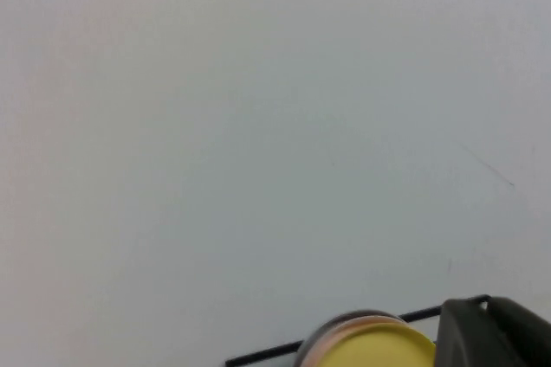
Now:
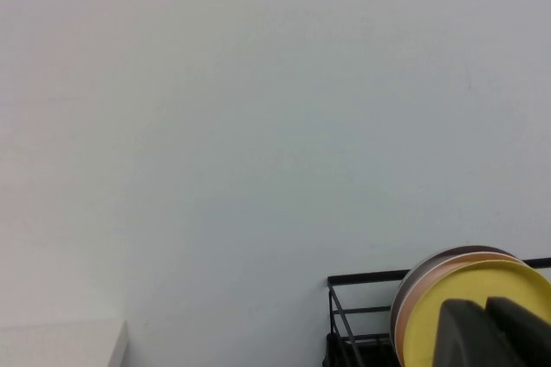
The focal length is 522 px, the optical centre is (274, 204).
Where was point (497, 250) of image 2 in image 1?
[381, 313]
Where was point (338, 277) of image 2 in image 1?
[235, 360]
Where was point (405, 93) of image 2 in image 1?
[278, 173]
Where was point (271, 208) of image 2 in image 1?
[158, 298]
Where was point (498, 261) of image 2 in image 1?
[383, 324]
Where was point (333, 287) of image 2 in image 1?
out of view
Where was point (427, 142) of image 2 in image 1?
[304, 215]
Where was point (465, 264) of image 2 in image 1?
[351, 332]
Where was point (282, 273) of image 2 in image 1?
[177, 364]
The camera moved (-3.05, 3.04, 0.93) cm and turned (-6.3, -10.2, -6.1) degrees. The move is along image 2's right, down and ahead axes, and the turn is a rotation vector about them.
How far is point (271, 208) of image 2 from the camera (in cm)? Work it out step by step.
Same point in image 1: (158, 298)
Lens distortion: small
With the camera's turn undone = (158, 298) rotated by (6.3, 10.2, 6.1) degrees = (248, 231)
Disparity in x = 248 − 271 = -23 px
Pixels from centre = 248 − 274 = -26 px
Depth = (focal length × move right − pixels from centre × move ahead) / disparity = (522 × (-3.05) − (-26) × 0.93) / (-23) = (-1592.1 − (-24.18)) / (-23) = -1567.92 / (-23) = 68.2 cm
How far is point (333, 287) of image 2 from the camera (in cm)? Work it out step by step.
Same point in image 1: out of view, so can't triangulate
Depth by eye ≈ 75.0 cm
